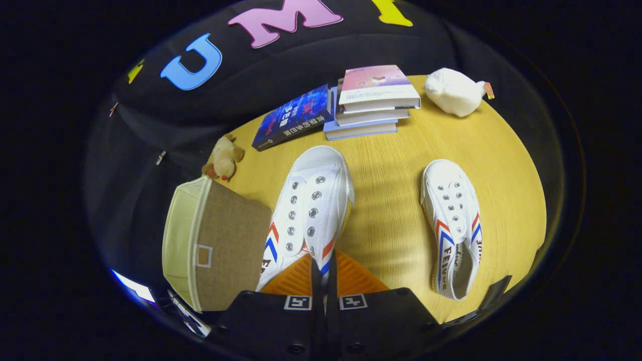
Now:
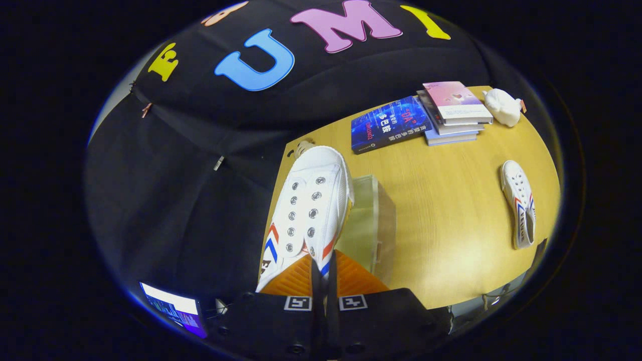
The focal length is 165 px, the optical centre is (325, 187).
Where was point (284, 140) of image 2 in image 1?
[218, 135]
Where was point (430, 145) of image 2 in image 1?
[329, 139]
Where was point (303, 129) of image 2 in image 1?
[236, 123]
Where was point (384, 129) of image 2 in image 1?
[281, 123]
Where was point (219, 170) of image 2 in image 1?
[160, 164]
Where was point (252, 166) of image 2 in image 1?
[190, 161]
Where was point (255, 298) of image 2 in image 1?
on the gripper
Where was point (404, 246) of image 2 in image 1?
hidden
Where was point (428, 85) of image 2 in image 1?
[350, 71]
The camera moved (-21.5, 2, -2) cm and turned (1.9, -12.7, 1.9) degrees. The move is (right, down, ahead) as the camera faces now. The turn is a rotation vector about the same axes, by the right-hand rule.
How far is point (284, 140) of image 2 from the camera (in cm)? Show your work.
Same point in image 1: (218, 135)
Lens distortion: too large to triangulate
Depth ≈ 92.0 cm
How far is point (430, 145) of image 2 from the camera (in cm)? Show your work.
Same point in image 1: (329, 139)
Lens distortion: too large to triangulate
Depth ≈ 39.9 cm
